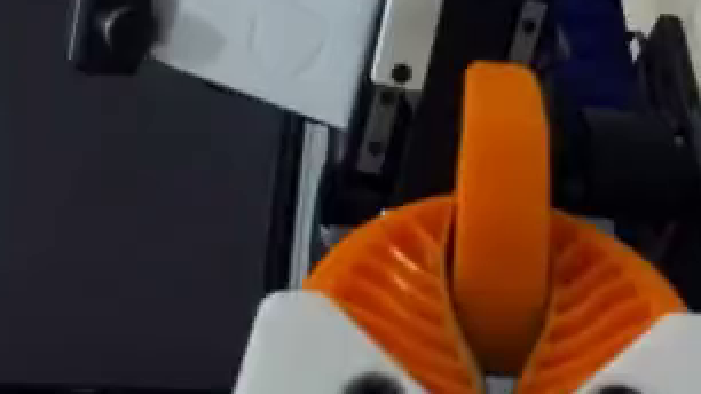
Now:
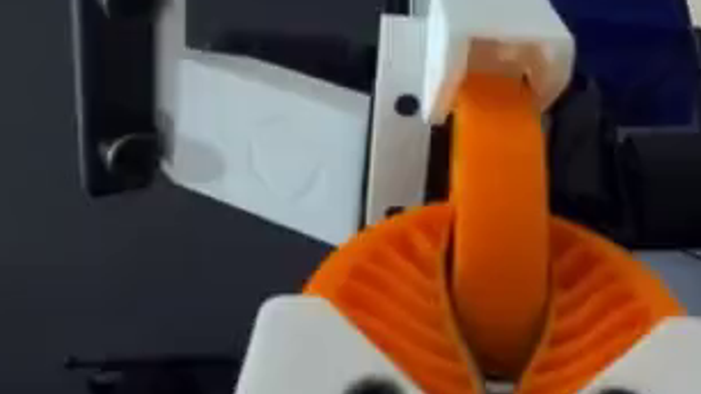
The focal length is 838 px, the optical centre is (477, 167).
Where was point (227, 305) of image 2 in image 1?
[88, 339]
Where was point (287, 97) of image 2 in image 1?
out of view
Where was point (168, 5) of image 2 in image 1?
out of view
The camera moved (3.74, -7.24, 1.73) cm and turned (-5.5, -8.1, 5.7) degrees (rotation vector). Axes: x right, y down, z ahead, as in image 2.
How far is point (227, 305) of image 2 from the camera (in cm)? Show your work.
In image 1: (88, 339)
Lens distortion: small
Without the rotation = (88, 339) rotated by (5.5, 8.1, -5.7) degrees = (242, 279)
Shift in y = 279 - 305 = -26 px
Pixels from centre = 279 - 167 = 112 px
Depth = (focal length * move down - pixels from centre * move ahead) / shift = (838 * (-7.24) - 112 * 1.73) / (-26) = (-6067.12 - 193.76) / (-26) = -6260.88 / (-26) = 240.8 cm
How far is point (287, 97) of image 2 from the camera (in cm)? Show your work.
In image 1: out of view, so can't triangulate
Depth: about 30.7 cm
